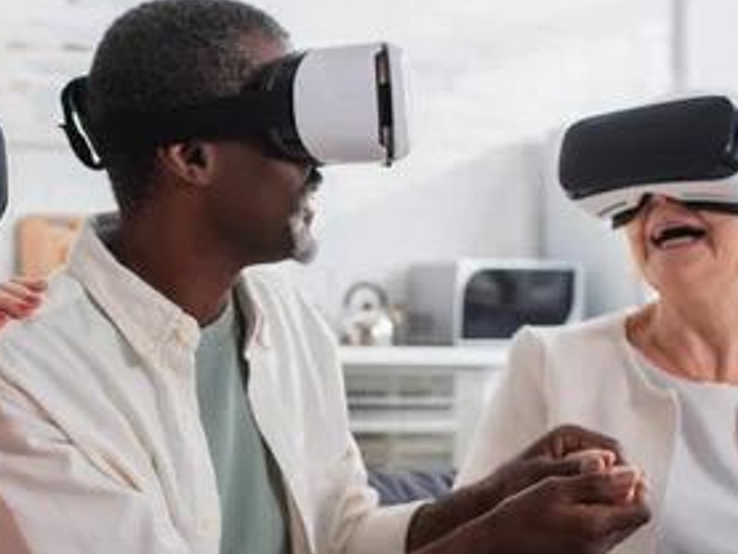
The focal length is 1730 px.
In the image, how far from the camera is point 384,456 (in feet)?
15.0

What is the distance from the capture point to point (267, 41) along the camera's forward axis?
67.5 inches

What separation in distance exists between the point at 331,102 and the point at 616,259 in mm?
3551

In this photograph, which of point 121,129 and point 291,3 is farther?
point 291,3

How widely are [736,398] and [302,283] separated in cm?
306

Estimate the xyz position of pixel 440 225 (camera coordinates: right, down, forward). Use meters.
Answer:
(0.22, -0.16, 5.33)

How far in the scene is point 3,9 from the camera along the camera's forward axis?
15.3 feet

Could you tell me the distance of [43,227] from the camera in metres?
4.64

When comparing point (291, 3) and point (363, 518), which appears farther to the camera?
point (291, 3)

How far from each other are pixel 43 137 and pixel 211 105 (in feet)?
10.2

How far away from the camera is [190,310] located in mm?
1729

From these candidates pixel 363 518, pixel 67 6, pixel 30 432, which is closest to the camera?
pixel 30 432

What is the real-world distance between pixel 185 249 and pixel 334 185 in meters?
3.43

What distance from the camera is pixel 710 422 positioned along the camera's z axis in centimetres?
203

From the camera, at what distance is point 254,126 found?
166cm

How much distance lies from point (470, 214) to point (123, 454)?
385 centimetres

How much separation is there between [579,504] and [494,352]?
315 centimetres

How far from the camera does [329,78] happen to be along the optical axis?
1.62 metres

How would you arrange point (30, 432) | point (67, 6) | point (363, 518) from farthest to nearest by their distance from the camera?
point (67, 6) > point (363, 518) > point (30, 432)

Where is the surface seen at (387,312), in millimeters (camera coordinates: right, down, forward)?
(54, 106, 5069)

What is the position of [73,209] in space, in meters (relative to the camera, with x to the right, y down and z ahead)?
(-0.82, -0.19, 4.74)

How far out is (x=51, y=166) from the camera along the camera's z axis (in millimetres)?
4727

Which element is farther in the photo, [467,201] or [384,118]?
[467,201]
